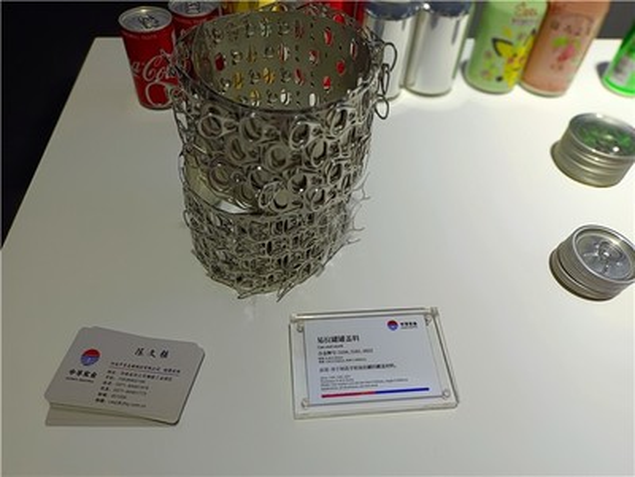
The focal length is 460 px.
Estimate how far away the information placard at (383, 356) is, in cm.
33.3
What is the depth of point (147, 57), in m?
0.471
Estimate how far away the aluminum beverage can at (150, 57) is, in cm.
49.9
